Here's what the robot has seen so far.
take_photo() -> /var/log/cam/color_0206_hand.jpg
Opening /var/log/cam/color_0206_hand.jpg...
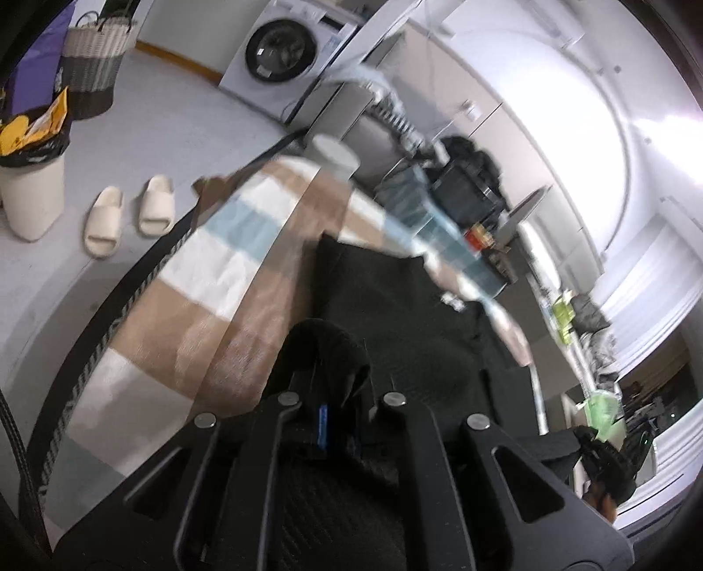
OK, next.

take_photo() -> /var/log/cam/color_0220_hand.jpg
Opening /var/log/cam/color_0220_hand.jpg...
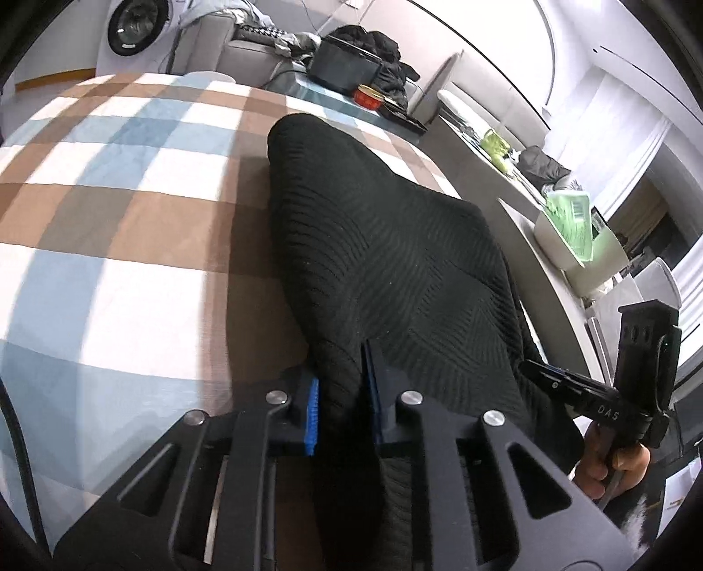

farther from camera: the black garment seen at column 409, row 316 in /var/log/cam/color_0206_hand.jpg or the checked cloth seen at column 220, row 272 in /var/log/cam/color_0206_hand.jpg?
the black garment
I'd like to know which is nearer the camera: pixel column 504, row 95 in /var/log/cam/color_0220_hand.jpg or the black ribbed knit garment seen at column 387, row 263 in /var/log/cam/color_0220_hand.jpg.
the black ribbed knit garment seen at column 387, row 263 in /var/log/cam/color_0220_hand.jpg
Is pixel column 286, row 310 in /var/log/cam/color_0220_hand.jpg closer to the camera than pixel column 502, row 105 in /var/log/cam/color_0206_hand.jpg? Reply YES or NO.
YES
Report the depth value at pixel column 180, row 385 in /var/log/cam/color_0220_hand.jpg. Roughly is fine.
0.1m
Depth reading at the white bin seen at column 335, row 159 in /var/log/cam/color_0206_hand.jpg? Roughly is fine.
1.4m
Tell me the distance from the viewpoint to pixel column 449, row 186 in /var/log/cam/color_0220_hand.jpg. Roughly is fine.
0.5m
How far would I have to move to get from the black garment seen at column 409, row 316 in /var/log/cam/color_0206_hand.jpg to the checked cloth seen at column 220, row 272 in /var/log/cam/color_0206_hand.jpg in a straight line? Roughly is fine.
0.2m
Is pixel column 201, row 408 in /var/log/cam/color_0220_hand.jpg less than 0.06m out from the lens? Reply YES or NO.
NO
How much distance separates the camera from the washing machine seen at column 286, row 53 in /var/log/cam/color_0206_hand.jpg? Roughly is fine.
1.5m
